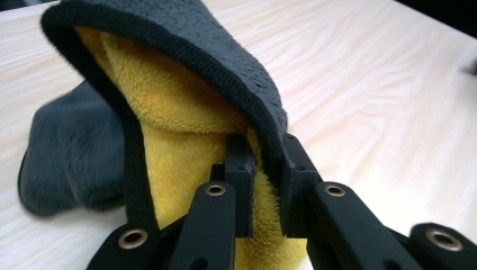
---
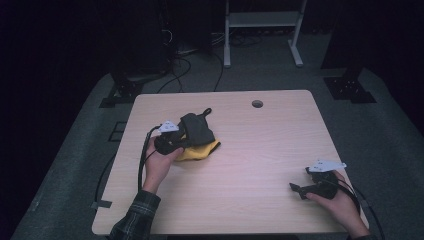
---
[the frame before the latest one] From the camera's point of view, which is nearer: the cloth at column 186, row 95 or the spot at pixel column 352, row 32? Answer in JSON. {"answer": "cloth at column 186, row 95"}
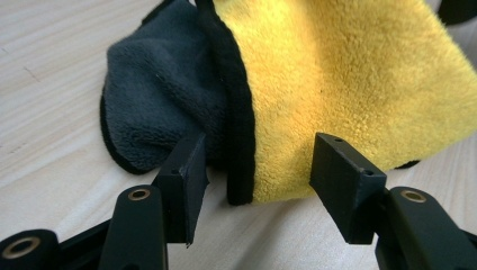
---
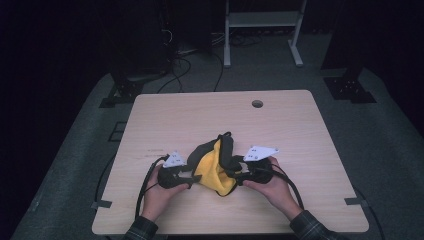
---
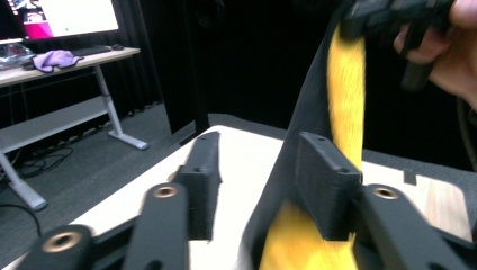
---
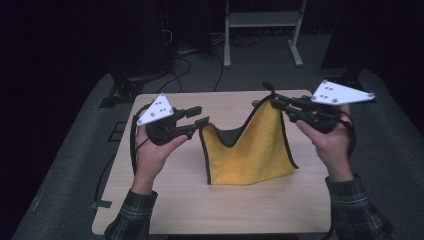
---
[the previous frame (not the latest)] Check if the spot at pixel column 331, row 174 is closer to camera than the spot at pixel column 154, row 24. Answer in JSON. {"answer": true}
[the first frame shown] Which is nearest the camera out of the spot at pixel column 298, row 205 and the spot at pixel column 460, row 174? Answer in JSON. {"answer": "spot at pixel column 298, row 205"}
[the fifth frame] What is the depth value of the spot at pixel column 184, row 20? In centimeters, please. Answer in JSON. {"answer_cm": 142.2}
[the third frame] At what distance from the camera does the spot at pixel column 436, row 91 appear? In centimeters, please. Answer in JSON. {"answer_cm": 11.7}
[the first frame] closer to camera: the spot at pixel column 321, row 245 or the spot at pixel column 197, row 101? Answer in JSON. {"answer": "spot at pixel column 321, row 245"}
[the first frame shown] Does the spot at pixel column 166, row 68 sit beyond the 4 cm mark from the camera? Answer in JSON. {"answer": true}
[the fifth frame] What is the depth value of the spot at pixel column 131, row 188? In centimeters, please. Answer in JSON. {"answer_cm": 52.6}
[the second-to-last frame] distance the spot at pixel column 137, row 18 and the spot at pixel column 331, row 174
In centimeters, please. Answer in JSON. {"answer_cm": 262.1}
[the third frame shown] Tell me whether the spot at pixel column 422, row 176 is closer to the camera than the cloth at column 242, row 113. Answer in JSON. {"answer": false}
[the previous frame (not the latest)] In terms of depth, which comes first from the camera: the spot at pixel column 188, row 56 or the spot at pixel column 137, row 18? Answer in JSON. {"answer": "spot at pixel column 188, row 56"}
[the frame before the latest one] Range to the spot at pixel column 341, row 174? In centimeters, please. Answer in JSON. {"answer_cm": 6.9}
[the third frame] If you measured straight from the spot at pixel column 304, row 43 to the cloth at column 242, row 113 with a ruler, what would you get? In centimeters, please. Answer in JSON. {"answer_cm": 4.0}
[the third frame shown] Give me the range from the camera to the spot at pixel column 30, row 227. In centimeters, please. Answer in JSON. {"answer_cm": 10.9}
